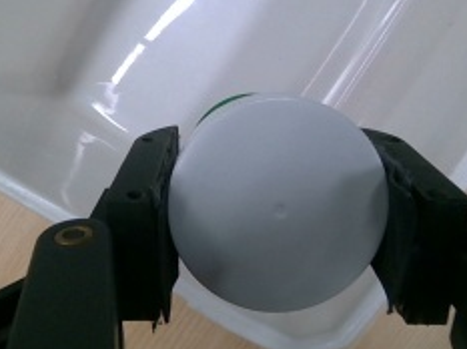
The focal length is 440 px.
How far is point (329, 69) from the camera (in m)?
0.252
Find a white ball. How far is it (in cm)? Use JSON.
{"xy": [279, 189], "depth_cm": 8.8}
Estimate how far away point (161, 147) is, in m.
0.099
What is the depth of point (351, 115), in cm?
25.6
